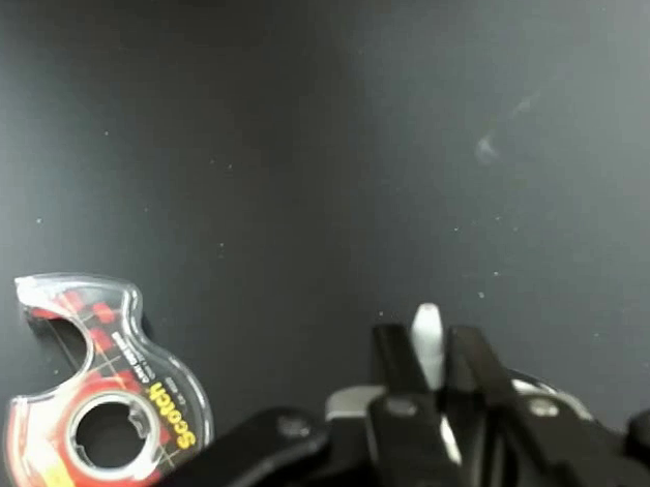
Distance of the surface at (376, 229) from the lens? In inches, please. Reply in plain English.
Its depth is about 12.5 inches.

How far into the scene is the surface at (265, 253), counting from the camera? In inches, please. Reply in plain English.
The depth is 11.8 inches.

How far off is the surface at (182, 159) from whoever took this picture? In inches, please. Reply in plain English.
About 12.1 inches.

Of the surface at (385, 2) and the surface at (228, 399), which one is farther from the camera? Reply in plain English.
It would be the surface at (385, 2).

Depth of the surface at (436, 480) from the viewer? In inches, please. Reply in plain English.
Somewhere near 3.9 inches.

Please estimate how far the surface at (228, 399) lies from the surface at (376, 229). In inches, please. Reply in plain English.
About 3.8 inches.

